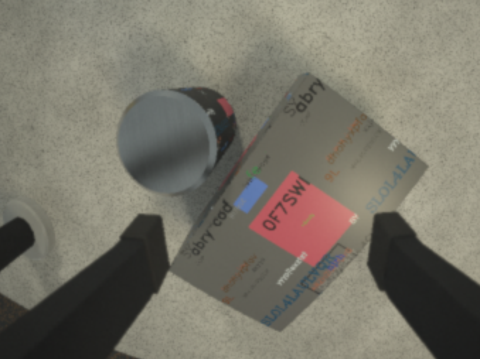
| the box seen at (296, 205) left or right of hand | right |
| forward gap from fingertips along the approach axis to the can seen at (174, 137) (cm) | 9.7 |
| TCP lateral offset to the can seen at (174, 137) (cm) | 6.0 to the left |
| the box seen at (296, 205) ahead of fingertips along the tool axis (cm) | 11.3 |
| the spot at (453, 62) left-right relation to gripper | right |
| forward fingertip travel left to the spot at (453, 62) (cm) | 20.2 |
